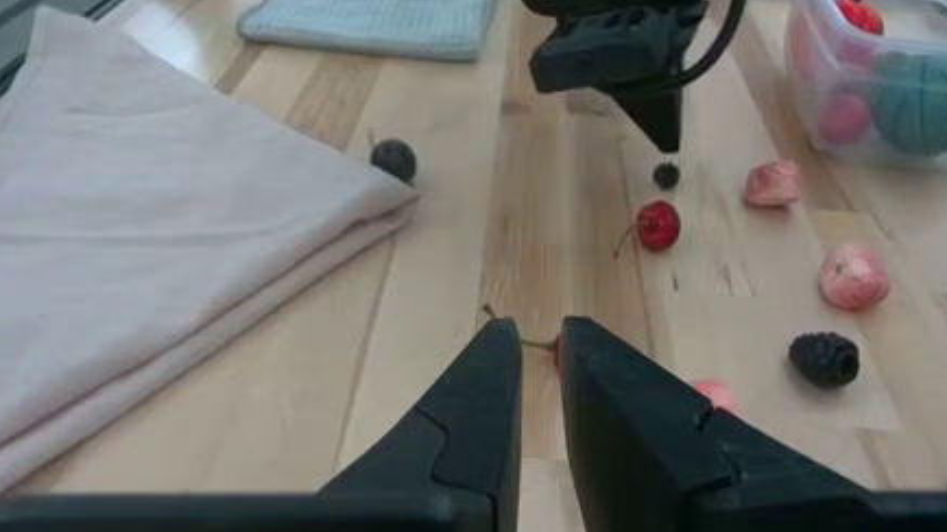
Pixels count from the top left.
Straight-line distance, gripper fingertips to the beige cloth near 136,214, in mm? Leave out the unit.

299

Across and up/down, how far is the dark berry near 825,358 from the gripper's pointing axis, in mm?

right by 132, down by 96

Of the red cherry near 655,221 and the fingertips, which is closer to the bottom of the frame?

the fingertips

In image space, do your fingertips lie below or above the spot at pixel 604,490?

above

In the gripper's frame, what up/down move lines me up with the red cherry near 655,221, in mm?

down by 68

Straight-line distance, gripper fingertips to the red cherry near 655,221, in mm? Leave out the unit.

257

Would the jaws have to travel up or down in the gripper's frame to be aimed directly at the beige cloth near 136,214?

down

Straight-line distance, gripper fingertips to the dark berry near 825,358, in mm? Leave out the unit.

222

